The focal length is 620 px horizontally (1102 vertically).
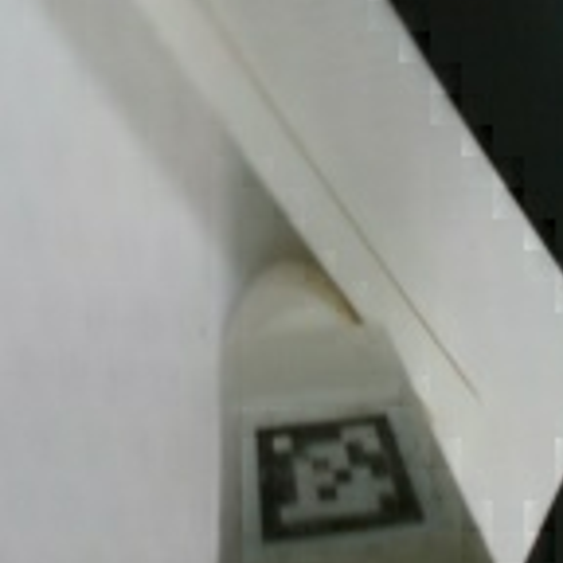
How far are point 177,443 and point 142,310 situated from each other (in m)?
0.02

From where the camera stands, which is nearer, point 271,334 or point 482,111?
point 271,334

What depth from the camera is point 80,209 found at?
0.451 feet

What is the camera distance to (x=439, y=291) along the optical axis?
0.387ft

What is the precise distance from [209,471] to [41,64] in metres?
0.06

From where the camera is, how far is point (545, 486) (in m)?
0.12

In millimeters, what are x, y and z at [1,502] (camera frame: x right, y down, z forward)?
(-64, 29, 144)

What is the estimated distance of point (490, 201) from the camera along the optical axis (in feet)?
0.38

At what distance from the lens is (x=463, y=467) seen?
122mm

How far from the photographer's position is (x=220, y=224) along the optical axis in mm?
139

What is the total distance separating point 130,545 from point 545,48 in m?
0.12

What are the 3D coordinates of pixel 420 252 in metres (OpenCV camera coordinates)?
(0.026, -0.003, 0.117)

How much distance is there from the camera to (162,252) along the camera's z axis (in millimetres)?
139

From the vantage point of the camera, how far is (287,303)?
124mm

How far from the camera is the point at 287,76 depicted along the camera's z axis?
0.364 feet

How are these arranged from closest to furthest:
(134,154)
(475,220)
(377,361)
(377,361), (475,220), (134,154)

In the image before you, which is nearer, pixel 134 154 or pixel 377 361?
pixel 377 361

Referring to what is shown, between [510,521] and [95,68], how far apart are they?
0.334 feet

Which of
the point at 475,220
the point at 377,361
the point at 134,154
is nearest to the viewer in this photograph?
the point at 377,361

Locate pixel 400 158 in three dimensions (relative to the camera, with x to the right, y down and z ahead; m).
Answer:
(0.022, -0.013, 0.114)

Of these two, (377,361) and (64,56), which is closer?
(377,361)

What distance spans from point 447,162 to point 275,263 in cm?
4.2
